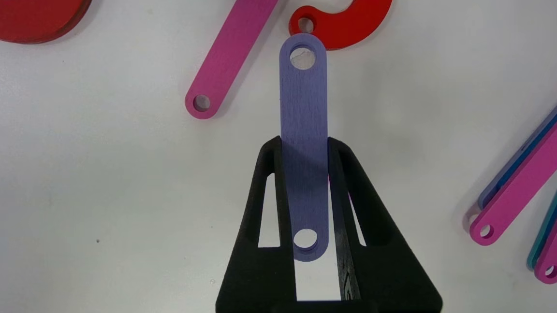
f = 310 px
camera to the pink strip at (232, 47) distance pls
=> approximately 6.4in
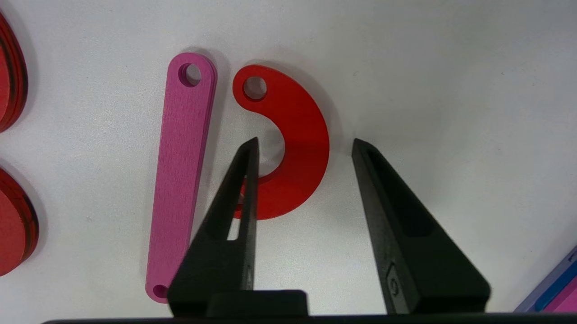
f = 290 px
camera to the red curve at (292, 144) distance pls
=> approximately 4.8in
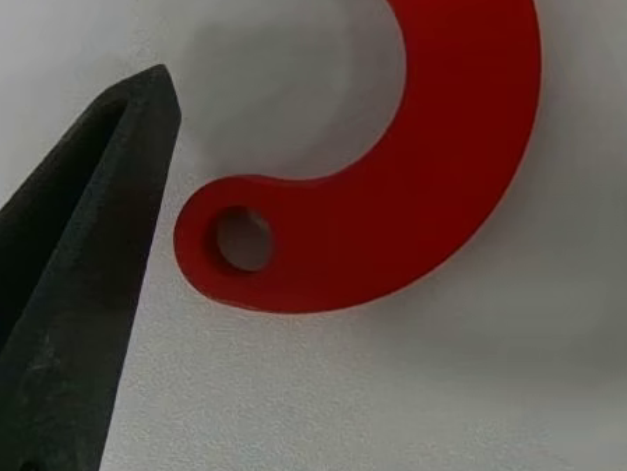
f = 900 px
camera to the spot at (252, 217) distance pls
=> approximately 5.2in
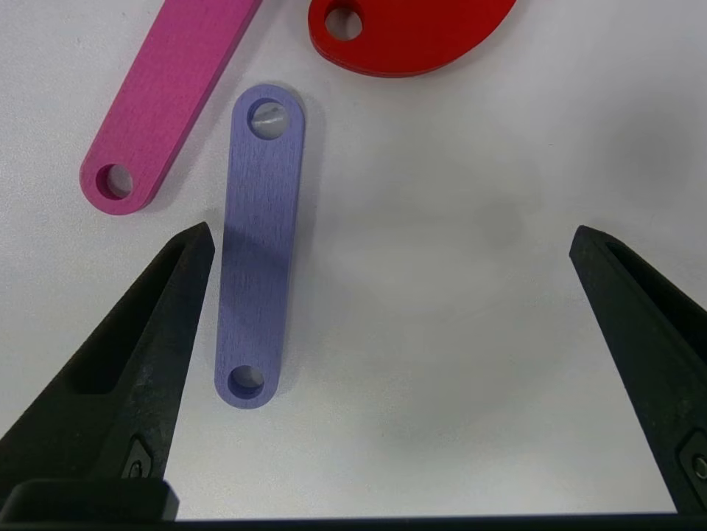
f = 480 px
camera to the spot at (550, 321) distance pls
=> approximately 5.6in
